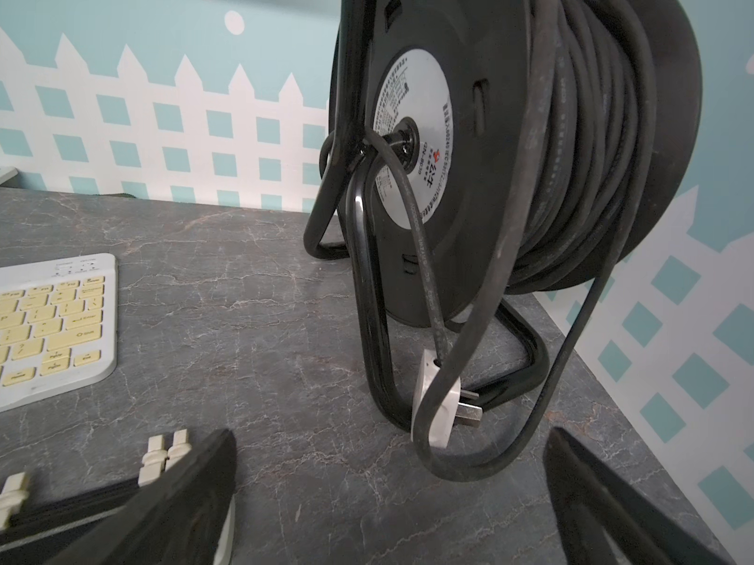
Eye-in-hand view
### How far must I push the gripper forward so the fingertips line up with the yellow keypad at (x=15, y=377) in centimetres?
9.1 centimeters

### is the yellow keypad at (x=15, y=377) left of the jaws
yes

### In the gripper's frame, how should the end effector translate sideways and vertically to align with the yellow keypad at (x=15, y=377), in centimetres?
left: 24.5 centimeters, then down: 6.1 centimeters

